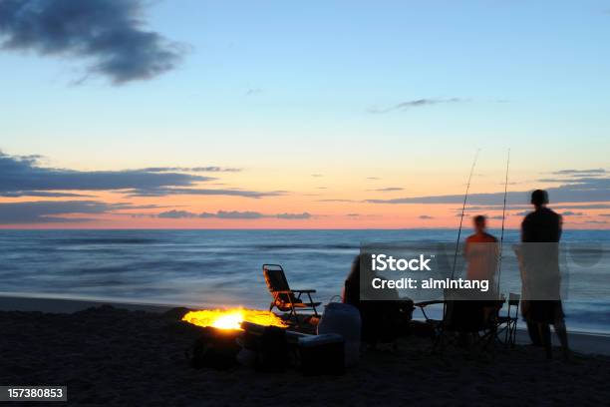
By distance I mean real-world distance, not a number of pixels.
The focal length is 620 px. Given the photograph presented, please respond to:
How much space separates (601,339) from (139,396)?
686cm

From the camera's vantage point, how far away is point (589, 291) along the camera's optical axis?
22422mm

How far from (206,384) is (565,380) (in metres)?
3.42

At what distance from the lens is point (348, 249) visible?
59969 millimetres

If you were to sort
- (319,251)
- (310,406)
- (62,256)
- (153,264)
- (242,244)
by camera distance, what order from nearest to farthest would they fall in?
(310,406)
(153,264)
(62,256)
(319,251)
(242,244)

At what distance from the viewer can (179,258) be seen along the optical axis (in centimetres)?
4394

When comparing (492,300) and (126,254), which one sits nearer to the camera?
(492,300)

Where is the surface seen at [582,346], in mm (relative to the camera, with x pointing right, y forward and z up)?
(3766, 8375, -1940)

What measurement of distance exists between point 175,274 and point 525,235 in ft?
81.2

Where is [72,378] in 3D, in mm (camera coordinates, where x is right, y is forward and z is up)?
(-2246, 5957, -1688)

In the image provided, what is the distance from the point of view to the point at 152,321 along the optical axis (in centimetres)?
940

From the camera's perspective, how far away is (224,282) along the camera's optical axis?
25625 millimetres

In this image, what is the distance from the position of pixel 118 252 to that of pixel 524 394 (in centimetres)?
5102

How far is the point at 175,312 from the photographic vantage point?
10.0m

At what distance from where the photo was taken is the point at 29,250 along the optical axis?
55.9 m

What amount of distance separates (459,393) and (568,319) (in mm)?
10083

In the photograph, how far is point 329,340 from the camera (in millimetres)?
6027

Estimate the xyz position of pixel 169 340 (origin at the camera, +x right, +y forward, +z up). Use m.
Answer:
(-1.75, 8.00, -1.78)

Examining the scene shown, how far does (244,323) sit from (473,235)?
2.78m

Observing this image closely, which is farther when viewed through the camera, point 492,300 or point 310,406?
point 492,300

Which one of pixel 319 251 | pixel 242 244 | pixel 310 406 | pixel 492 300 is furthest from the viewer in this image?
pixel 242 244

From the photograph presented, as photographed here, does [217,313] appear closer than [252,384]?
No

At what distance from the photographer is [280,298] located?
381 inches
